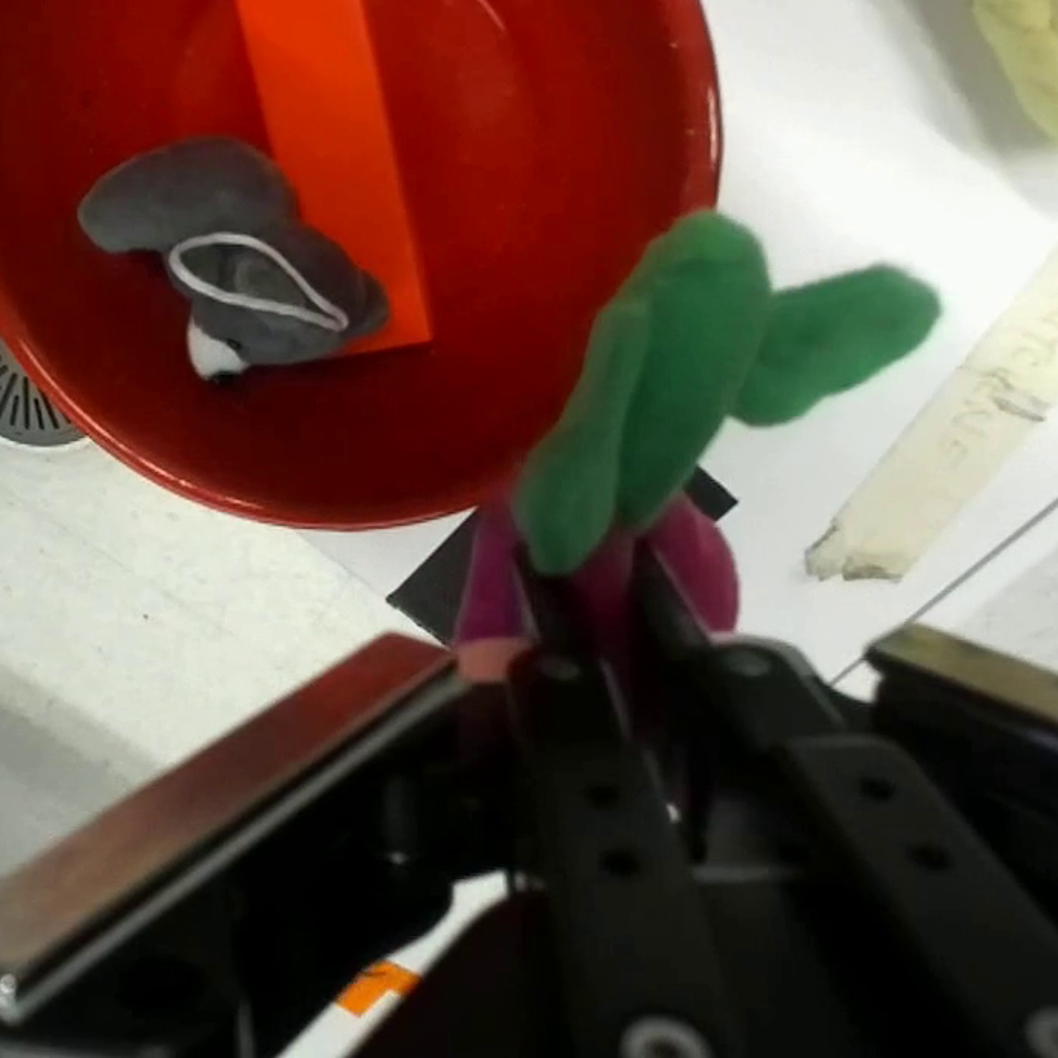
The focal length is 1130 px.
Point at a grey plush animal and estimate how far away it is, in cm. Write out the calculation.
Location: (195, 204)
Edge pixels: (147, 152), (313, 359)
Apparent size = √((313 - 147)² + (359 - 152)²) = 265 px
Real size ≈ 5.6 cm
Distance from the camera = focal length · real size / apparent size = 1130 · 5.6 / 265 = 23.9 cm
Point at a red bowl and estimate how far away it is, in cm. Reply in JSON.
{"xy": [545, 53], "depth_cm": 25.3}
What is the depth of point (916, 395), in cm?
27.7
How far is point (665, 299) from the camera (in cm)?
14.4
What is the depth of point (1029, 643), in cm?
121.0
